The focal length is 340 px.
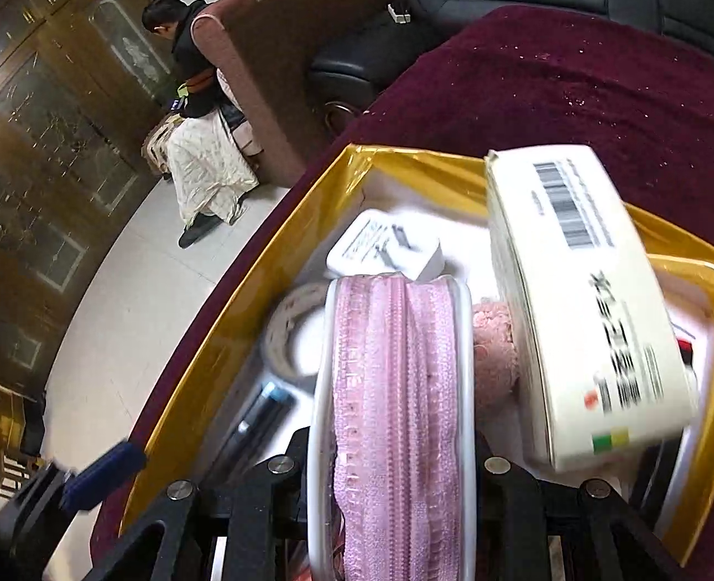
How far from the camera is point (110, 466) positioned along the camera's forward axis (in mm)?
109

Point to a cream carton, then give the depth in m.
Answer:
(584, 311), 0.070 m

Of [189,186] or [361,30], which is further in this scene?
[189,186]

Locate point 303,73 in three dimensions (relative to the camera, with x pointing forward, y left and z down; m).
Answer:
(1.035, 0.206, -0.779)

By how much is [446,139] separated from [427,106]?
5.3cm

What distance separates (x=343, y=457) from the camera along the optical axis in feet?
0.210

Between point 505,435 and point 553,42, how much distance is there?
1.321 ft

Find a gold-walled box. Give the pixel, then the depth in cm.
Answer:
(235, 329), 16.7 cm

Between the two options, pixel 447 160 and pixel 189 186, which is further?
pixel 189 186

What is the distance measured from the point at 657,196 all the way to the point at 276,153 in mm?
1334

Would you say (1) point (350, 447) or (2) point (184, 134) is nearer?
(1) point (350, 447)

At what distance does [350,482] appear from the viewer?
0.199 feet

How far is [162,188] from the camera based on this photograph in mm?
2248

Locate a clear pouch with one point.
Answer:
(394, 428)

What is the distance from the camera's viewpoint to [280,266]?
0.178 meters

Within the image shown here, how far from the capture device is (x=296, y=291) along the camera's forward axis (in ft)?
0.587

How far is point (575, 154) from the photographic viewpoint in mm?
94

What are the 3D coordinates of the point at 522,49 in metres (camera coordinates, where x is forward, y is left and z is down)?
(0.263, -0.167, -0.261)

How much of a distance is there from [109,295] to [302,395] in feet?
7.720

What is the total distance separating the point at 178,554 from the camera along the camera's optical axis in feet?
0.140
